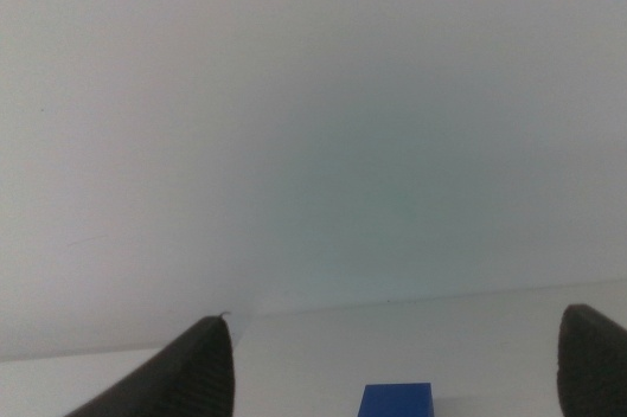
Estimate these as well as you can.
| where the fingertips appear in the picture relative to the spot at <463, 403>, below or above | above |
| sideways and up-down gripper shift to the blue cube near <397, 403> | right by 1.1 cm, down by 19.3 cm |
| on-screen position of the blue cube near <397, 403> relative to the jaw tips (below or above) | below |
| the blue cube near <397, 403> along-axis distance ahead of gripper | 21.0 cm |
